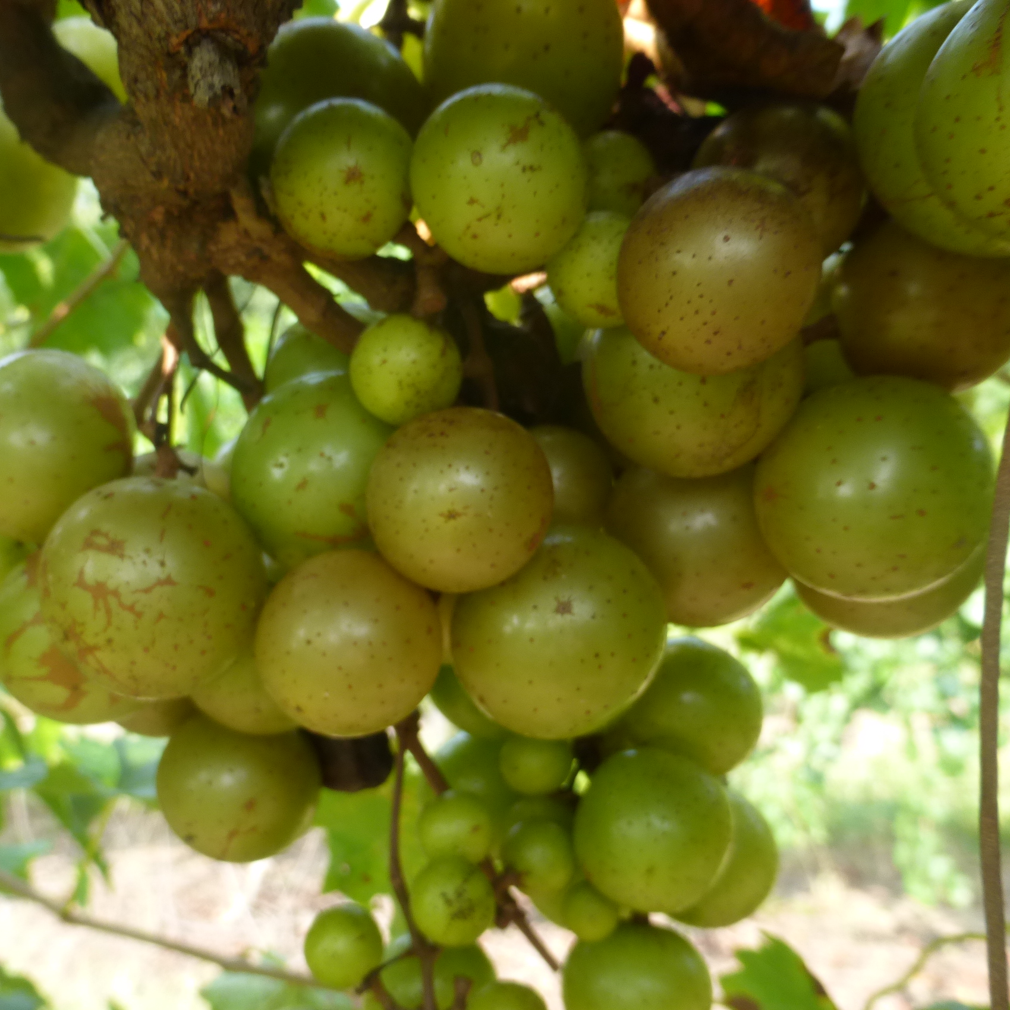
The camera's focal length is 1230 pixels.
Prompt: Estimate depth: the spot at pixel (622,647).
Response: The depth is 14.9 centimeters.

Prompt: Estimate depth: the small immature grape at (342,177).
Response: The depth is 14.3 centimeters.

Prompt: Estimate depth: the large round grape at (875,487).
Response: The depth is 14.8 centimeters.

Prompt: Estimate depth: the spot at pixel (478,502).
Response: The depth is 13.8 centimeters.

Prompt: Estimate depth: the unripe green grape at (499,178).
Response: The depth is 13.6 centimeters.

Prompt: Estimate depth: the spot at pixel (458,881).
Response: The depth is 16.3 centimeters.

